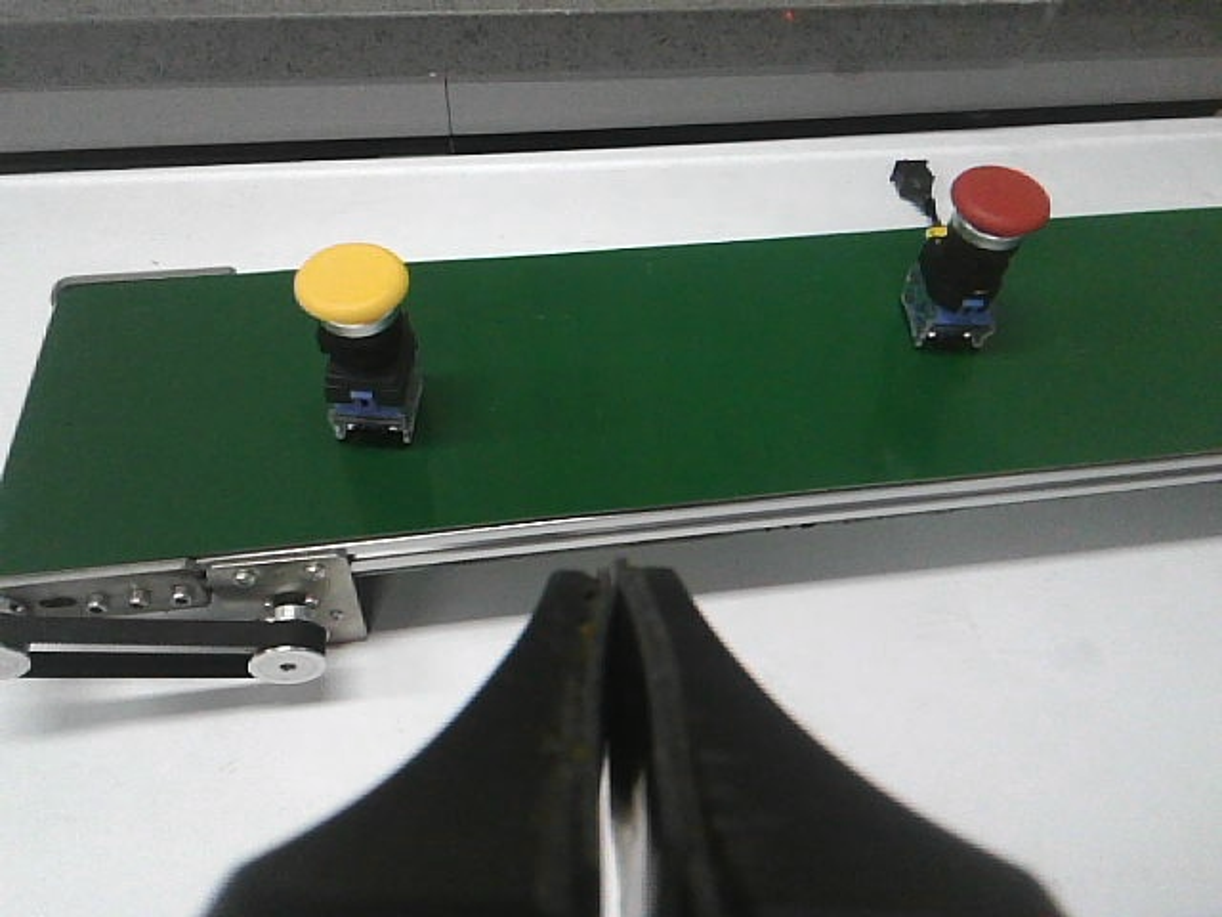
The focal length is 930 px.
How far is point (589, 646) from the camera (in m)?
0.096
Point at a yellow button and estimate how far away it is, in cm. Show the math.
Position in the image: (354, 281)
Edge pixels: (294, 283), (407, 283)
Apparent size = 407 − 294 = 113 px
True size ≈ 3.6 cm
Depth = focal length × true size / apparent size = 930 × 3.6 / 113 = 29.6 cm
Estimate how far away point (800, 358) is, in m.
0.406
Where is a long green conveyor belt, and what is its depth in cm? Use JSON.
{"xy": [600, 383], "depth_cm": 39.4}
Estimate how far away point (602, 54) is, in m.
0.555
